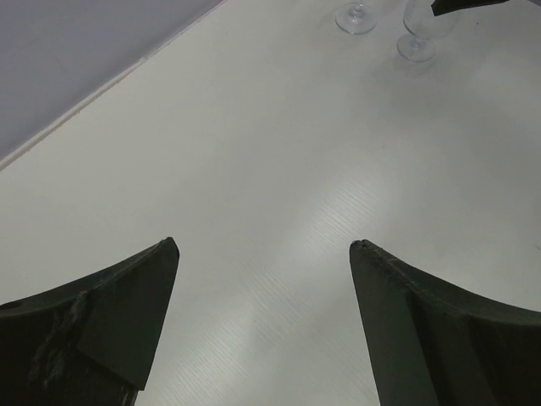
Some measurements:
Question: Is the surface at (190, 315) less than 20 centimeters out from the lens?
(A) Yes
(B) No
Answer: B

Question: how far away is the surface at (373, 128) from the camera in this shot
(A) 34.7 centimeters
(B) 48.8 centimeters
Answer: B

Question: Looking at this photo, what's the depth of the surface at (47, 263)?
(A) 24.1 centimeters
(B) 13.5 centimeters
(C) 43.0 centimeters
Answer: C

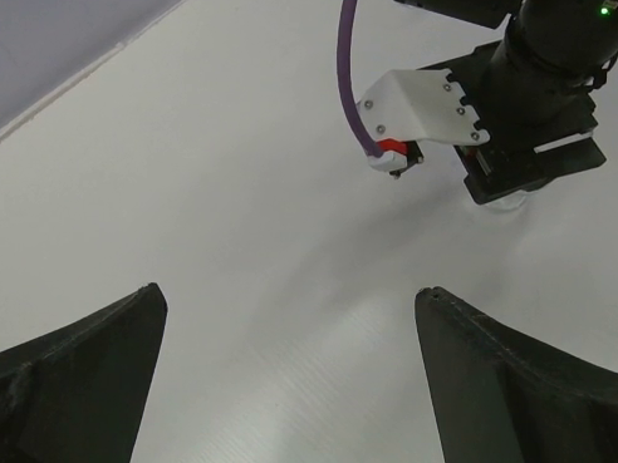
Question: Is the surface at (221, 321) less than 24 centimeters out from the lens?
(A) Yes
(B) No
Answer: B

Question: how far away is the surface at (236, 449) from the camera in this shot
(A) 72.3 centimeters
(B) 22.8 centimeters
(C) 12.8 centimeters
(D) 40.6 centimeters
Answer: D

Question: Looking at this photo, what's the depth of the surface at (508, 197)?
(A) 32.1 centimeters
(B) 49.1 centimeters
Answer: B

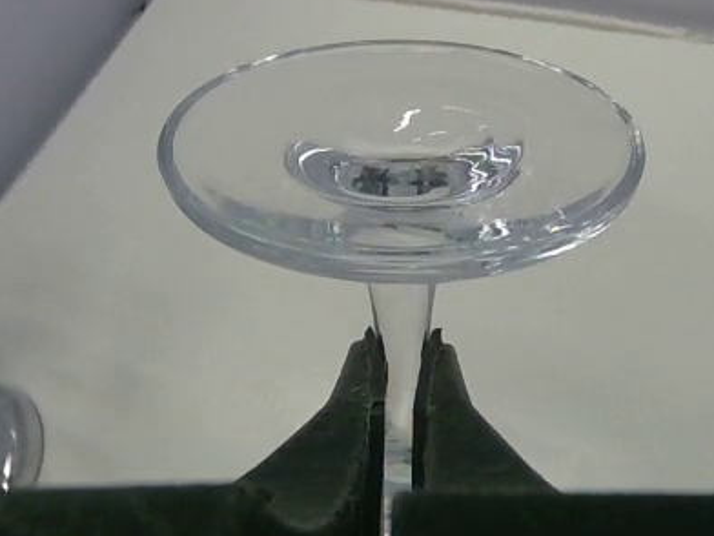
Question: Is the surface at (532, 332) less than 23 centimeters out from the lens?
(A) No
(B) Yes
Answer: A

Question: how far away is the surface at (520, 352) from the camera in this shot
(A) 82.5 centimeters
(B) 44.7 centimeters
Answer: B

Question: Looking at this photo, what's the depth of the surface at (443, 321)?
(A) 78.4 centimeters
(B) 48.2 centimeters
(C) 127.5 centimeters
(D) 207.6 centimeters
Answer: B

